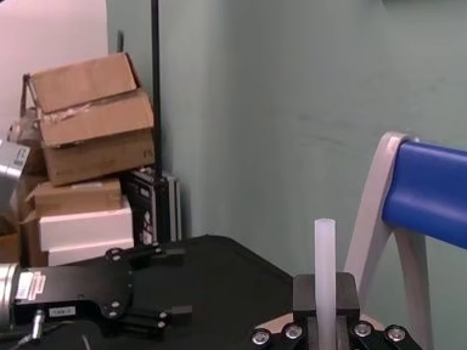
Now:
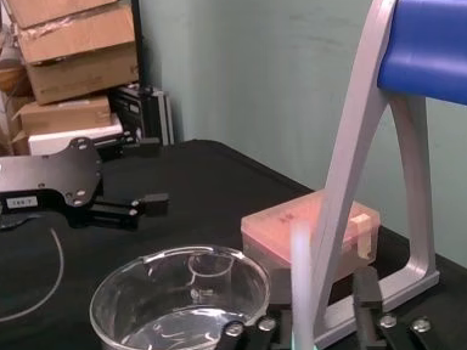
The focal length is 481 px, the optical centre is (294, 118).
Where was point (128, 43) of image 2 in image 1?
[143, 129]
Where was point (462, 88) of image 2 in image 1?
[454, 231]
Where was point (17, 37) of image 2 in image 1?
[40, 121]
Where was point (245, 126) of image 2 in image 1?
[252, 217]
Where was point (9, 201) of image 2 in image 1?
[50, 310]
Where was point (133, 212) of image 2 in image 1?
[161, 324]
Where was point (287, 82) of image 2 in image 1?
[296, 177]
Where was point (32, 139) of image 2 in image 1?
[43, 220]
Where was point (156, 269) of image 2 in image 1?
out of view
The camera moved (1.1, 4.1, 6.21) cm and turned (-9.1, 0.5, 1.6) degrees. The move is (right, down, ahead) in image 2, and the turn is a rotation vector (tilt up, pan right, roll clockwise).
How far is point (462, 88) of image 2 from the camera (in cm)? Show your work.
In image 1: (454, 231)
Lens distortion: small
Corrected for the turn = (454, 231) rotated by (9.1, -0.5, -1.6) degrees = (448, 148)
Disparity in y = 148 − 88 = 60 px
Pixels from centre = 148 − 118 = 30 px
Depth = (focal length × move down − pixels from centre × move ahead) / disparity = (481 × 4.1 − 30 × 6.21) / 60 = (1972.1 − 186.3) / 60 = 1785.8 / 60 = 29.8 cm
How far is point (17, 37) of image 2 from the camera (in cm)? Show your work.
In image 1: (40, 121)
Lens distortion: small
Corrected for the turn = (40, 121) rotated by (9.1, -0.5, -1.6) degrees = (31, 51)
Disparity in x = 31 − 17 = 14 px
Pixels from centre = 31 − 294 = -263 px
Depth = (focal length × move right − pixels from centre × move ahead) / disparity = (481 × 1.1 − (-263) × 6.21) / 14 = (529.1 − (-1633.23)) / 14 = 2162.33 / 14 = 154.5 cm
